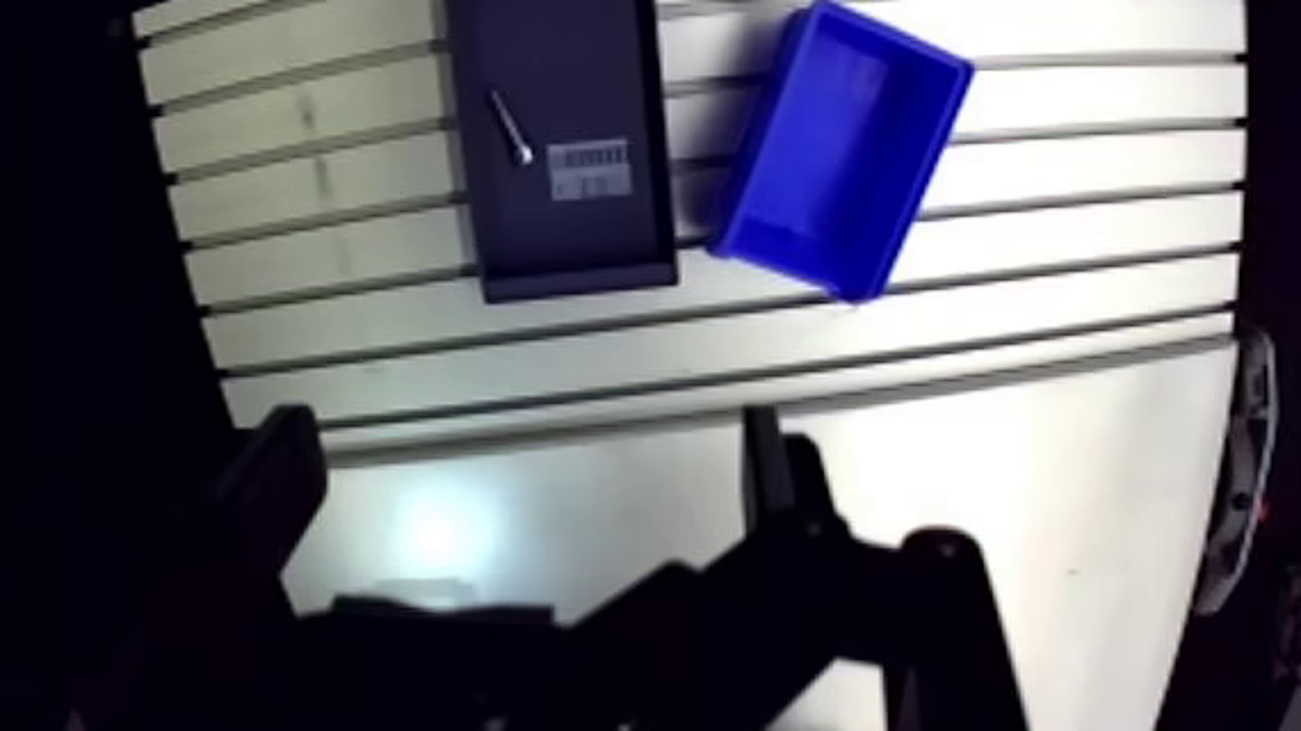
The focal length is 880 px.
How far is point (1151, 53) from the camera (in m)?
0.541
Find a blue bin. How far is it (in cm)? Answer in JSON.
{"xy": [854, 117], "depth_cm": 54.8}
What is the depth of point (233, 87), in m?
0.524
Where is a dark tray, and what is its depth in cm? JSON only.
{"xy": [551, 19], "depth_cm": 51.1}
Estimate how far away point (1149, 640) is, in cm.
71.4
